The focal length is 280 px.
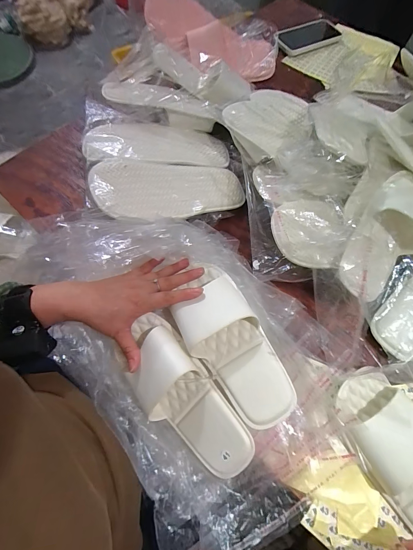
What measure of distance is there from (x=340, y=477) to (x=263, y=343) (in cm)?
18.8

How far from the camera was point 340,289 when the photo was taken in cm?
37.4

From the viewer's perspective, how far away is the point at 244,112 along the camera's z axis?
464mm

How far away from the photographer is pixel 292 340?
0.372 m

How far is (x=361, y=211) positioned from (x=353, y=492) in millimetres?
382

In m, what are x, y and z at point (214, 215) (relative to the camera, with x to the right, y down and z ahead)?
(0.013, -0.098, 0.466)

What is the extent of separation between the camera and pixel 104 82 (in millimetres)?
487

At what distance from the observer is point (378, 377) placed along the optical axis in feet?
1.277

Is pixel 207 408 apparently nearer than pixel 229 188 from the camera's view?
Yes

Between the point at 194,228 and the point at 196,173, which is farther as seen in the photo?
the point at 196,173

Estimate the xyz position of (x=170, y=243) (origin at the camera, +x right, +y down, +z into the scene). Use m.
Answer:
(-0.048, -0.042, 0.374)

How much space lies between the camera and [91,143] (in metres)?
0.442

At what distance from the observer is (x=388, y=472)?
1.084 feet

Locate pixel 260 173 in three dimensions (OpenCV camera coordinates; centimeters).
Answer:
(8.6, -16.0, 44.7)

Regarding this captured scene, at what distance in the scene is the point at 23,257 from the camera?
0.585 metres

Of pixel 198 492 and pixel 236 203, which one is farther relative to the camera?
pixel 236 203

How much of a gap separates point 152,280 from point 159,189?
0.142 meters

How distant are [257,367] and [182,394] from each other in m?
0.105

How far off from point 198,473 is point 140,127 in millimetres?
539

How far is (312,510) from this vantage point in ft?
1.116

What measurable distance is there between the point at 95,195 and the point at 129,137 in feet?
0.493
